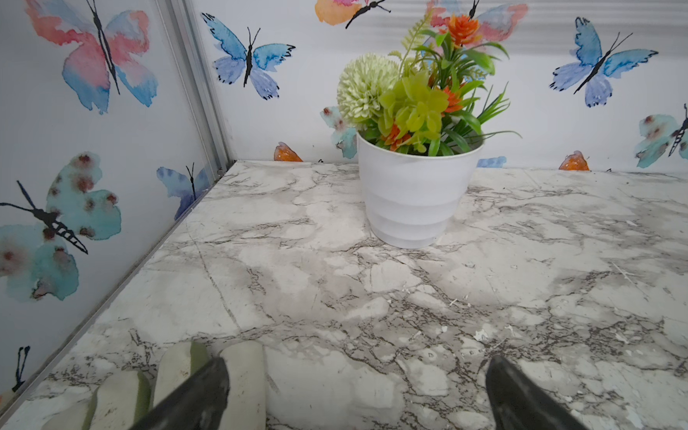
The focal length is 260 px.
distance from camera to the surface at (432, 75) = 0.218 m
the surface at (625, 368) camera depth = 0.196 m
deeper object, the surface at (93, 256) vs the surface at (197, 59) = the surface at (197, 59)
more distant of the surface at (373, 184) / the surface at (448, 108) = the surface at (373, 184)
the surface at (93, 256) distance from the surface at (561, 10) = 0.659 m
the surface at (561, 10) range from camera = 0.354 m
